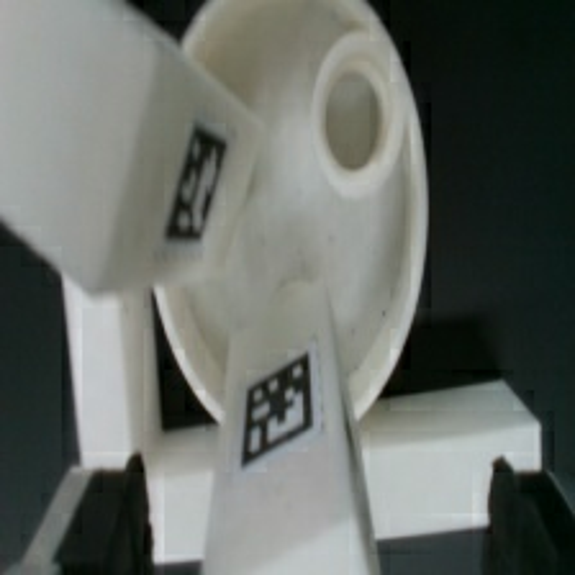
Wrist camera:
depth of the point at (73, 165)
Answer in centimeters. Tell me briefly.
From where the picture was taken, the point at (73, 165) is about 8.7 centimeters away.
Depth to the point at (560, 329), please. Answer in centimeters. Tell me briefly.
From where the picture was taken, the point at (560, 329) is about 17.4 centimeters away.
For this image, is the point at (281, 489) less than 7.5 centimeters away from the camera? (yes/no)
No.
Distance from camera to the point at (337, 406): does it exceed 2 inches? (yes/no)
Yes.
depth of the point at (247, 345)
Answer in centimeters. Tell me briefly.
In this image, the depth of the point at (247, 345) is roughly 14.0 centimeters.
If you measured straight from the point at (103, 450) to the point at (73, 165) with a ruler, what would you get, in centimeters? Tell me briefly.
Straight-line distance, the point at (103, 450) to the point at (73, 165): 9.2 centimeters.
